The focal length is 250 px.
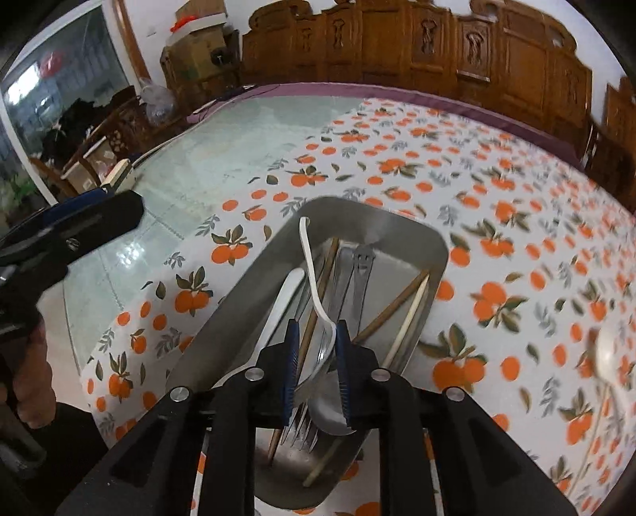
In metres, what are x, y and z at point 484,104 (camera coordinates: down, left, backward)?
(-0.708, -0.728, -0.693)

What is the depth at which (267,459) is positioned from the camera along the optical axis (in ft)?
0.44

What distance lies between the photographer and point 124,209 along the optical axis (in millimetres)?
80

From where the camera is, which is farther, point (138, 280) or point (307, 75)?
point (307, 75)

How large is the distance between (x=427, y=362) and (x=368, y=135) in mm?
358

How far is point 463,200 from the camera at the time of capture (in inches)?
9.81

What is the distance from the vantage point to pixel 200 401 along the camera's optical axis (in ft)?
0.21

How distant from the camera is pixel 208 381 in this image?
0.16 m

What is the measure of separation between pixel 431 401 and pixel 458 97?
1.21m

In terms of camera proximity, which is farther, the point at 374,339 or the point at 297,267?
the point at 297,267

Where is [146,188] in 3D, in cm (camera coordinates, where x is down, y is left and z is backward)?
(-17.9, 38.2, -43.2)

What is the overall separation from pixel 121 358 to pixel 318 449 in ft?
0.76

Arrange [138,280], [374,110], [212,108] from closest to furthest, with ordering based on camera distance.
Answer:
[138,280]
[374,110]
[212,108]

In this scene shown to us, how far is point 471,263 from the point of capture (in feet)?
0.66

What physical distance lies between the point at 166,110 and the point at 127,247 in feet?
5.06

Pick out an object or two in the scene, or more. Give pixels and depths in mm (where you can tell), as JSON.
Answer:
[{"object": "white spoon", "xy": [314, 278]}, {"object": "steel tray", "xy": [398, 238], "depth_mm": 194}]

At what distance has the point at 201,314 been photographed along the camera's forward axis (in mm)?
217

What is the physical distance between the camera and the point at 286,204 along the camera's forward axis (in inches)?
11.32
